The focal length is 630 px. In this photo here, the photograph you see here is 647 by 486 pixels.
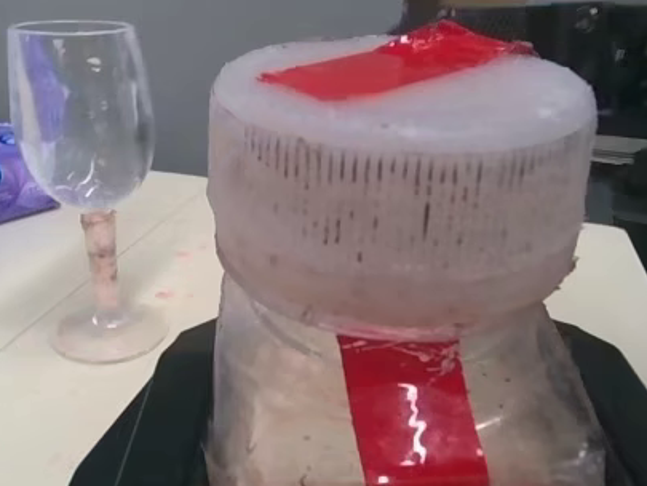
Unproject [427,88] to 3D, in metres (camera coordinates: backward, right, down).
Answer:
(-0.062, 0.010, -0.015)

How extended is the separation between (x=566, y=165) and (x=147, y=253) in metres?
0.439

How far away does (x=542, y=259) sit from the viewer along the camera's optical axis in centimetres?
6.1

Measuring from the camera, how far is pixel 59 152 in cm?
29.9

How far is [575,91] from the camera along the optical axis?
62 mm

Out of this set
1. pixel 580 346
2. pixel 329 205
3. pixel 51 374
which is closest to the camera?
pixel 329 205

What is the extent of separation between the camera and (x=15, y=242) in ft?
1.568

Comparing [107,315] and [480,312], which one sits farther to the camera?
[107,315]

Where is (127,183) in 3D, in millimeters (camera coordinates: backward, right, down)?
(-326, -101, -31)

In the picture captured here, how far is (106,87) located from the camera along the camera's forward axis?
293 millimetres

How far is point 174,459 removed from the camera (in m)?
0.063

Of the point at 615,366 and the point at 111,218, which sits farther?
the point at 111,218

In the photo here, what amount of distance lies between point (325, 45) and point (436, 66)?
13 mm

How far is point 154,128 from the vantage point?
0.331 metres

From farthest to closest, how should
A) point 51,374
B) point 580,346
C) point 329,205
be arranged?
point 51,374 → point 580,346 → point 329,205

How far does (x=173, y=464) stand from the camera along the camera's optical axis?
0.204 ft

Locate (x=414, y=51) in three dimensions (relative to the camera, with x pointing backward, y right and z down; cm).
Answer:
(-6.9, 1.0, -2.0)

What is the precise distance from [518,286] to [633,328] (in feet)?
1.294

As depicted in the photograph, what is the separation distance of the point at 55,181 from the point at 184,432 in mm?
273

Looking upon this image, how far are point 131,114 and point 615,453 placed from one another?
28.6 centimetres

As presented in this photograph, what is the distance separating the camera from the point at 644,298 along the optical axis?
44.6 cm

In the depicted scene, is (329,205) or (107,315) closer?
(329,205)

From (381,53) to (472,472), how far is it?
44 mm
